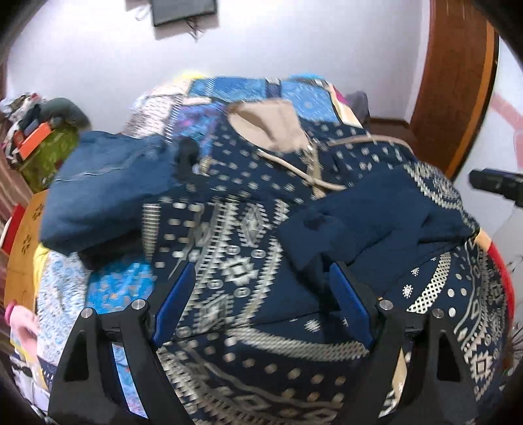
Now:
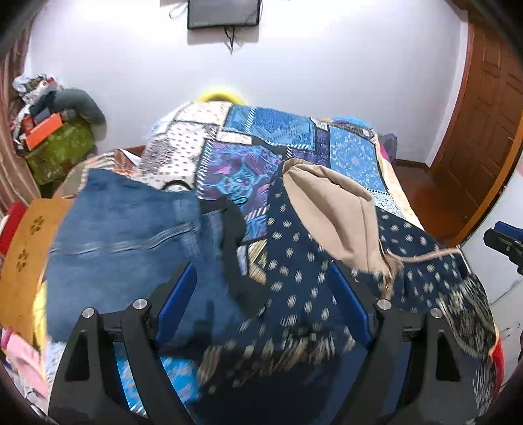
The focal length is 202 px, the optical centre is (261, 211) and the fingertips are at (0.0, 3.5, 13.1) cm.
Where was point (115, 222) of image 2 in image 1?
[101, 158]
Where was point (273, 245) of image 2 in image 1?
[215, 150]
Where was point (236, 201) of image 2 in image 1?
[195, 139]
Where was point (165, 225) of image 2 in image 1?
[136, 150]
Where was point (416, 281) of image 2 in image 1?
[348, 159]
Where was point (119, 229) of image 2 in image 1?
[104, 162]
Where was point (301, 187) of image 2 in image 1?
[241, 114]
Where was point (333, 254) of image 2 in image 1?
[260, 146]
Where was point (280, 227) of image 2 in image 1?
[222, 139]
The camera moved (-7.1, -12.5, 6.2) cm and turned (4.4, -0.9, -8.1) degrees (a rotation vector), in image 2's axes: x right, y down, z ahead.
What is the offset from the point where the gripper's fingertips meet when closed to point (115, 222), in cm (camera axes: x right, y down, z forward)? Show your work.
Same point in image 1: (101, 158)
Lens distortion: too large to triangulate
Depth by eye ≈ 21.2 cm
Right of the camera ≈ -19.0 cm
Down from the camera ≈ 1.5 cm
From the fingertips = (right, down, depth) - fingertips = (-19.0, 1.5, 21.2) - (0.0, 3.5, 13.1) = (-19.0, -2.0, 8.1) cm
Is that point where the fingertips would close? no
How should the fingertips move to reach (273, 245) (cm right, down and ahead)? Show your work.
Same point in image 1: (215, 150)
Lens distortion: small
Corrected for the turn = (215, 150) rotated by (-4.4, 0.9, 8.1) degrees = (227, 161)
Disparity in y = 161 - 245 = -84 px
Pixels from centre = 161 - 211 = -50 px
Depth = (focal length * move down - pixels from centre * move ahead) / disparity = (202 * (-12.5) - (-50) * 6.2) / (-84) = (-2525 - (-310)) / (-84) = -2215 / (-84) = 26.4 cm
Right of the camera = (x - centre x) * depth / focal length = (273 - 261) * 26.4 / 202 = 1.6 cm
Down from the camera = (y - centre y) * depth / focal length = (245 - 211) * 26.4 / 202 = 4.4 cm
From the fingertips = (right, down, depth) - fingertips = (1.6, 4.4, 26.4) - (0.0, 3.5, 13.1) = (1.6, 0.9, 13.3) cm
Is that point where the fingertips would close? no
